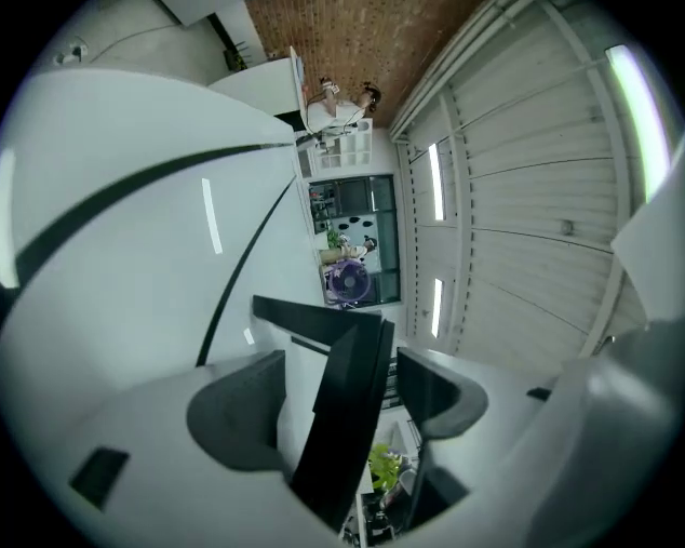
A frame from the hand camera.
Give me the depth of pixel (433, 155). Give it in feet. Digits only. 6.3
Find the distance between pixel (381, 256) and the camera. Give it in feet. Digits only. 14.4
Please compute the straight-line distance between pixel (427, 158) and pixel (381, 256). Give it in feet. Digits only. 8.6
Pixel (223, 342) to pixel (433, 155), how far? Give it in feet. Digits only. 9.7
